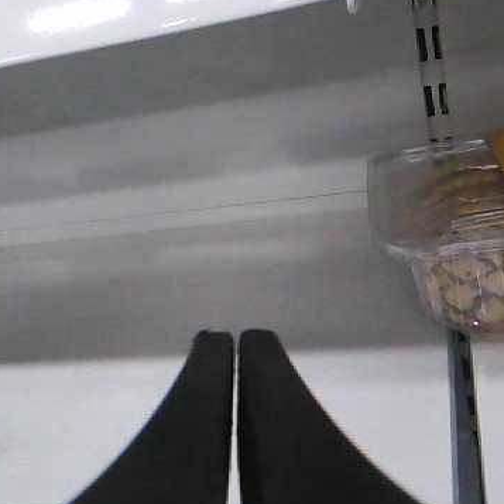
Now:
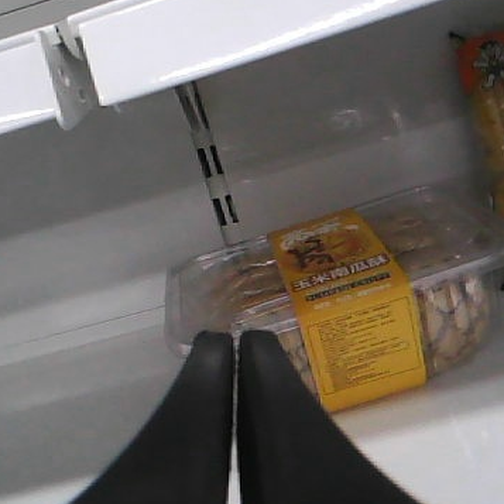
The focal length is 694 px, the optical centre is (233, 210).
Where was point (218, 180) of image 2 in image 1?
[434, 65]
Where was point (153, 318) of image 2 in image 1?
[339, 203]
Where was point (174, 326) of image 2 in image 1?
[379, 222]
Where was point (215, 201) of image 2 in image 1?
[426, 88]
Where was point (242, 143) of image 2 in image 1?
[470, 26]
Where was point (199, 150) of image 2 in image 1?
[419, 30]
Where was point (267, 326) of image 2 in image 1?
[489, 240]
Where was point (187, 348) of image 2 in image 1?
[394, 248]
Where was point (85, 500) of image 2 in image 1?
on the gripper
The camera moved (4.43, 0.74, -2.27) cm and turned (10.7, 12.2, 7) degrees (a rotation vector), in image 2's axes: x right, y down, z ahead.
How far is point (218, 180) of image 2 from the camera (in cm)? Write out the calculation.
Same point in image 1: (434, 65)
Lens distortion: small
Without the rotation = (434, 65) rotated by (-10.7, -12.2, -7) degrees = (268, 186)
Parallax in x = 268 - 218 = 50 px
Pixels from centre = 268 - 233 = 35 px
Depth = (focal length × move right - pixels from centre × move ahead) / parallax = (694 × 4.43 - 35 × (-2.27)) / 50 = (3074.42 - (-79.45)) / 50 = 3153.87 / 50 = 63.1 cm
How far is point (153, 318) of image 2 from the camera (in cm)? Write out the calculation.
Same point in image 1: (339, 203)
Lens distortion: small
Without the rotation = (339, 203) rotated by (-10.7, -12.2, -7) degrees = (197, 330)
Parallax in x = 197 - 153 = 44 px
Pixels from centre = 197 - 233 = -36 px
Depth = (focal length × move right - pixels from centre × move ahead) / parallax = (694 × 4.43 - (-36) × (-2.27)) / 44 = (3074.42 - 81.72) / 44 = 2992.7 / 44 = 68.0 cm
